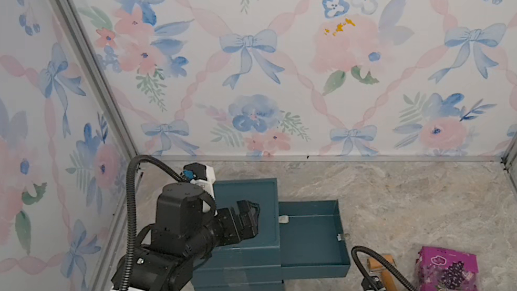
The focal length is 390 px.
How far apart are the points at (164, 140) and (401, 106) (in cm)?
72.7
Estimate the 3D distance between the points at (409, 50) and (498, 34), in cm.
21.5
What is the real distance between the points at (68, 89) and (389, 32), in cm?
78.4
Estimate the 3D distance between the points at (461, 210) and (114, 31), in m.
1.02
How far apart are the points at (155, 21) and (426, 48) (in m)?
0.67
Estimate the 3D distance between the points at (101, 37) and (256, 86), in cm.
39.3
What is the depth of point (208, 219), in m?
0.65
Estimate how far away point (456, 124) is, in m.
1.18
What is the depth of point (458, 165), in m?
1.23
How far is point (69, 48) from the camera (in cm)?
93.5
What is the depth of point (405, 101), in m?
1.12
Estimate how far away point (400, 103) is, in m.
1.12
